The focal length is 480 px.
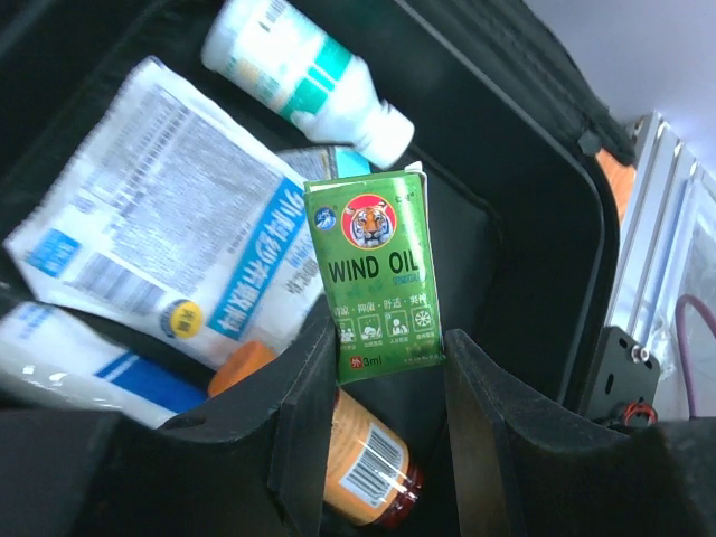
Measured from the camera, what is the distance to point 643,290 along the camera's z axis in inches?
15.16

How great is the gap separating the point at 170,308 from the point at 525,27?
195mm

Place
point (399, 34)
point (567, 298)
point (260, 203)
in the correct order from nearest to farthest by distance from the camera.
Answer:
1. point (260, 203)
2. point (399, 34)
3. point (567, 298)

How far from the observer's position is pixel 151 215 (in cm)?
18.6

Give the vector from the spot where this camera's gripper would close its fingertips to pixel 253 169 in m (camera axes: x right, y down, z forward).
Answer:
(-0.050, -0.058, 0.039)

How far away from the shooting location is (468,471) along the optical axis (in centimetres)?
9.1

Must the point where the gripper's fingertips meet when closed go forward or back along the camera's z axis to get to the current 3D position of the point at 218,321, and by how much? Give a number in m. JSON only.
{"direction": "forward", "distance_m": 0.055}

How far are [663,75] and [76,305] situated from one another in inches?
18.08

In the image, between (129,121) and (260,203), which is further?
(260,203)

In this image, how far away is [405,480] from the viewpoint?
0.21 metres

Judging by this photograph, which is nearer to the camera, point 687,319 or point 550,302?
point 550,302

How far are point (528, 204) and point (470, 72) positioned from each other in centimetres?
9.7

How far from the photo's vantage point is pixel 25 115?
0.18 m

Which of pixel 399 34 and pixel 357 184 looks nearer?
pixel 357 184

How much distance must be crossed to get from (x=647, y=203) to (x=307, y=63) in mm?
336

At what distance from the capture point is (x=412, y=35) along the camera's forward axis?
216 millimetres

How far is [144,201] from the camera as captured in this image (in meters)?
0.18

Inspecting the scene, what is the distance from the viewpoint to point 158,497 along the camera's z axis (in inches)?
1.75

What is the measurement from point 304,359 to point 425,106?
0.18 m

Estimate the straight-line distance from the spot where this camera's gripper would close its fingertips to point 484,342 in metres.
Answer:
0.15

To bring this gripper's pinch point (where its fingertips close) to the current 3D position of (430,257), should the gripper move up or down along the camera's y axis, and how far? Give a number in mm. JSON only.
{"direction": "up", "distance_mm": 23}

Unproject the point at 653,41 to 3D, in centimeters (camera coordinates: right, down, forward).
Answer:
(24.1, -18.4, 37.4)

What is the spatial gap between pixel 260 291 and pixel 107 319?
0.191 feet

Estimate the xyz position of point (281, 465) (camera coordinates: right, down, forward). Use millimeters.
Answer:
(-11, 30, 74)

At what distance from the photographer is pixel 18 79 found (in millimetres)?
157

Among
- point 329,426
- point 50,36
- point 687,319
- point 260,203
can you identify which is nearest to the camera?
point 329,426

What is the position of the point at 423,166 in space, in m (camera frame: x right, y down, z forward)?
(0.040, -0.061, 0.288)
